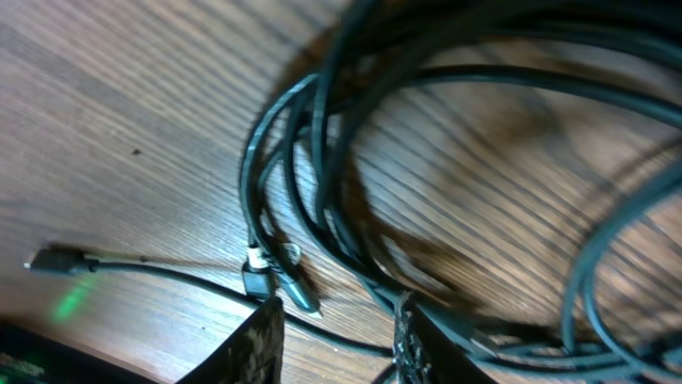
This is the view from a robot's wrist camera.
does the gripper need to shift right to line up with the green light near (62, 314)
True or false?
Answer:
false
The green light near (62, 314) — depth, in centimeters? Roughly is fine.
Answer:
about 25 cm
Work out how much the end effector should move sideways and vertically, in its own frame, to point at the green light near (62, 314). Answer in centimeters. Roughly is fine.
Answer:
20 cm left, 12 cm down
